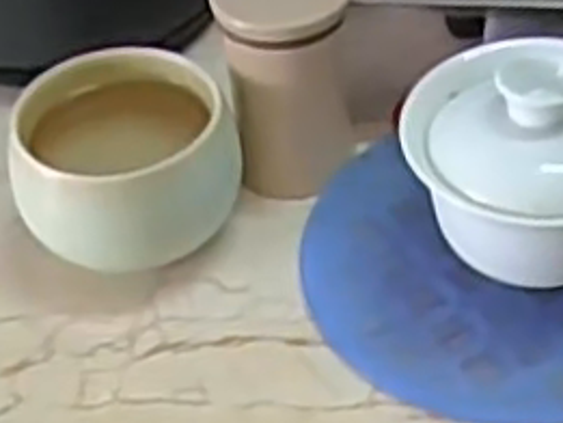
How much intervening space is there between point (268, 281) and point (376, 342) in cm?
5.2

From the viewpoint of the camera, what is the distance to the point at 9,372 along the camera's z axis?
1.495ft

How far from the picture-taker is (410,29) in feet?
1.930

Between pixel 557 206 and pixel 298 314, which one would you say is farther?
pixel 298 314

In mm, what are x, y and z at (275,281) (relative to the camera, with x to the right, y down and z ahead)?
(-2, 26, 478)

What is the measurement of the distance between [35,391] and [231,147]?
4.34 inches

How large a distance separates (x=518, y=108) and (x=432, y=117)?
0.029 meters

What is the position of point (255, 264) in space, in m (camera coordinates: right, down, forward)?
(-0.010, 0.020, 0.484)

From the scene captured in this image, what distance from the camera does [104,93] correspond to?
18.52 inches

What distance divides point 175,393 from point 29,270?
87 millimetres

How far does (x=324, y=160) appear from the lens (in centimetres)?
50.9

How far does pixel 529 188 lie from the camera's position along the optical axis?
0.419 metres

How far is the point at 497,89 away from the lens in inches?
16.68

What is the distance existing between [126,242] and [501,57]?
14.5cm

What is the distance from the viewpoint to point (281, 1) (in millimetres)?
472

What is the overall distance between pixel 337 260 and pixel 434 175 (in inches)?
2.44

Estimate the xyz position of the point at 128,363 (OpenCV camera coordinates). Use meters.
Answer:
(-0.053, 0.053, 0.454)

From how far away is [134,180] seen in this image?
450mm

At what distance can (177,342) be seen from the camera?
0.460 m

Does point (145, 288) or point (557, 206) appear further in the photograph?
point (145, 288)
